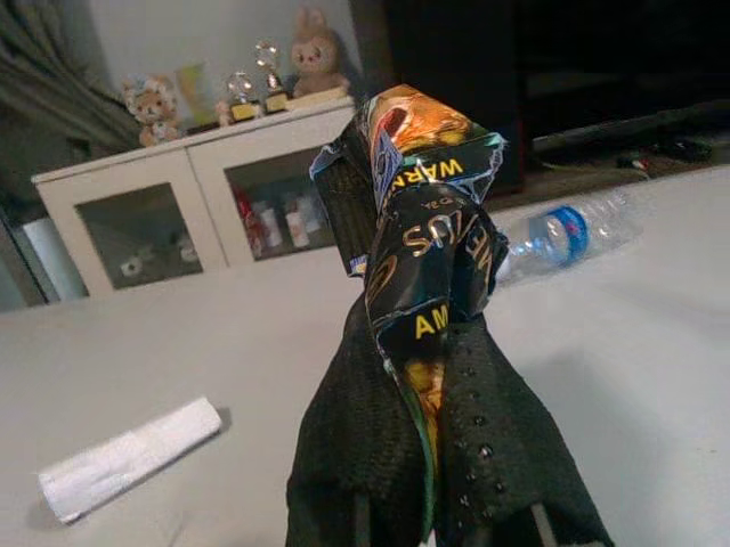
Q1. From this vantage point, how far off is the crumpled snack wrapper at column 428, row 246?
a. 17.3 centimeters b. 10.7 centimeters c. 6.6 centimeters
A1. c

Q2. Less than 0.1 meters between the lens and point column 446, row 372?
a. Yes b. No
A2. a

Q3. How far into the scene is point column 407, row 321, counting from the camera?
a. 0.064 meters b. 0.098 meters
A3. a

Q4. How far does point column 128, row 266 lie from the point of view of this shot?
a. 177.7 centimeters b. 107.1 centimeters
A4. b

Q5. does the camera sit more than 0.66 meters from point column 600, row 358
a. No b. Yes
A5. a

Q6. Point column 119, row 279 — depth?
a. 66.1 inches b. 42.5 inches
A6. b

